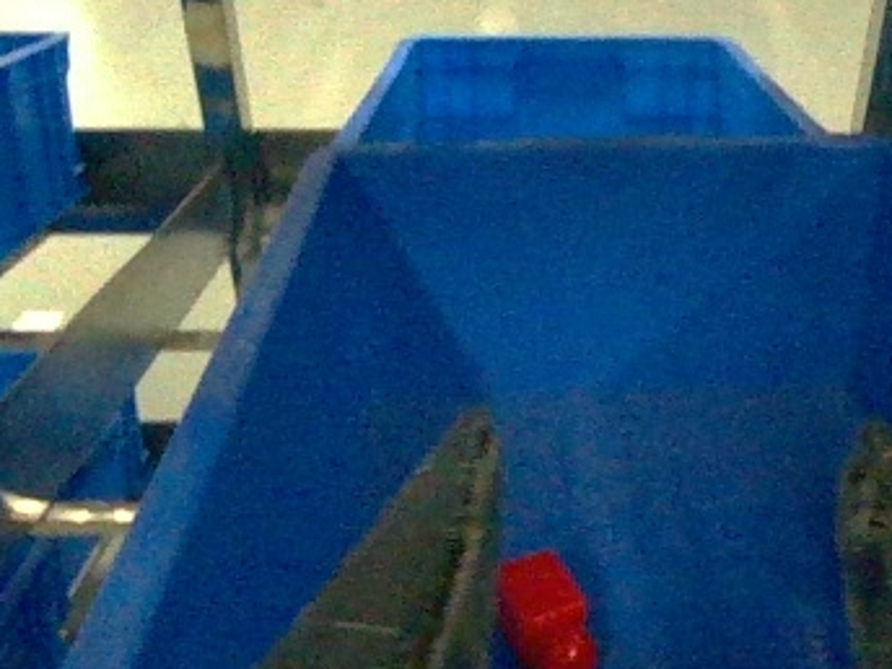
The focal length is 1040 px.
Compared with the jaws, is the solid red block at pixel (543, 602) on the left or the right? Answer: left
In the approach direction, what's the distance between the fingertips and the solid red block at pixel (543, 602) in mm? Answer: 232mm
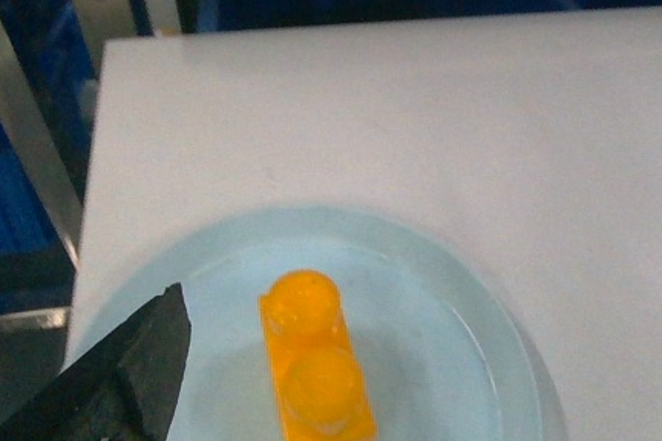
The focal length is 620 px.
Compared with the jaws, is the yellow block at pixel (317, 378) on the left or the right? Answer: left
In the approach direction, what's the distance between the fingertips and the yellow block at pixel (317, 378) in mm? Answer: 62mm
